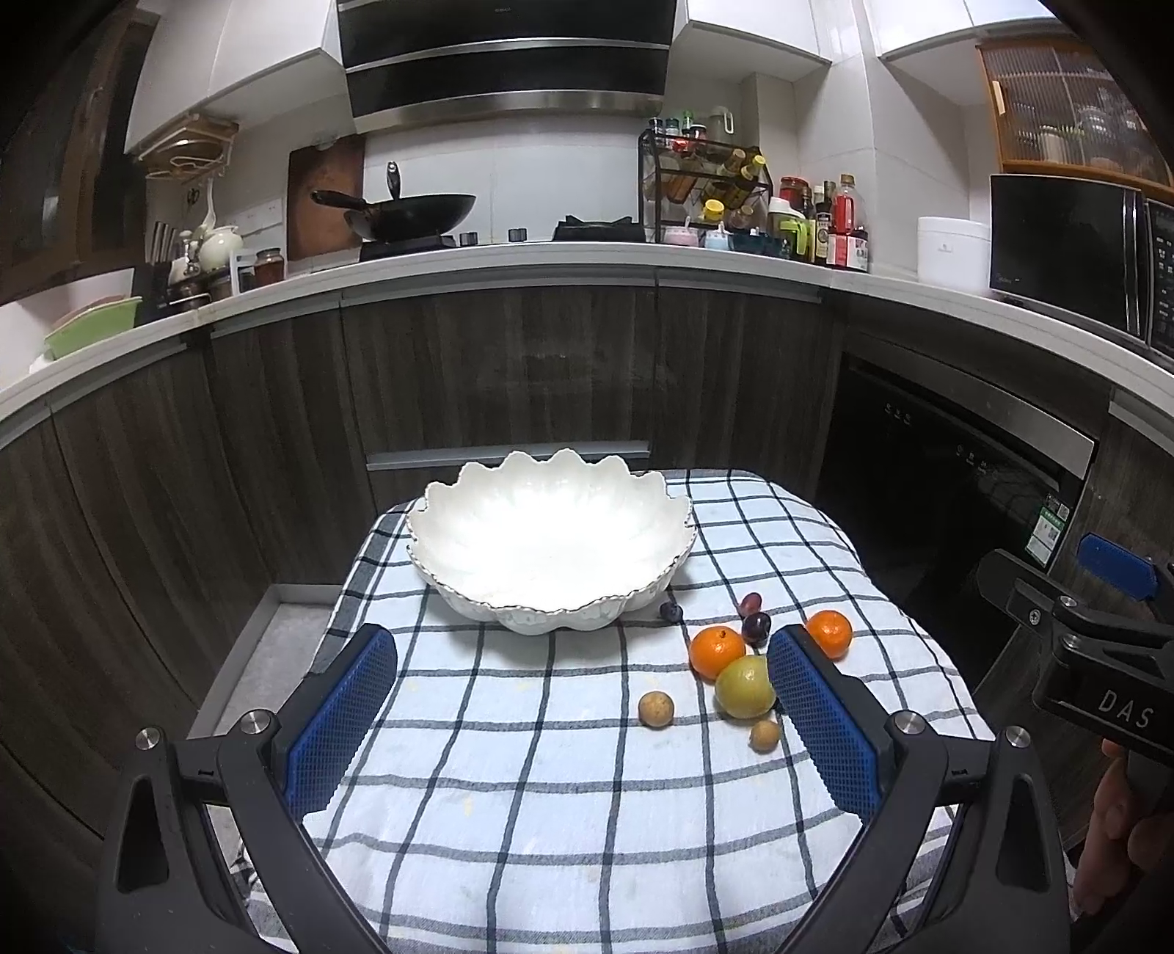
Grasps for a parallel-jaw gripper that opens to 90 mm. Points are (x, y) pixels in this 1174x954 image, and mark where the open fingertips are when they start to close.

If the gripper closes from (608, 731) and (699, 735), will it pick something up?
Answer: No

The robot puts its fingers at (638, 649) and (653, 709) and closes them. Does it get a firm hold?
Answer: No

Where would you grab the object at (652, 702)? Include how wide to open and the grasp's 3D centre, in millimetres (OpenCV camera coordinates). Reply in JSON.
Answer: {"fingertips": [[624, 708], [687, 718]], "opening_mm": 47, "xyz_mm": [53, 155, 299]}

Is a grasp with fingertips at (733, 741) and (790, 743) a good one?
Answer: Yes

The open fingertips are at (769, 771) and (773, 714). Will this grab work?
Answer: Yes

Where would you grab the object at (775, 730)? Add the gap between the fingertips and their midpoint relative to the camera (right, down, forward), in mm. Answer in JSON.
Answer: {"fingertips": [[736, 729], [788, 751]], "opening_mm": 44, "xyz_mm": [128, 171, 270]}

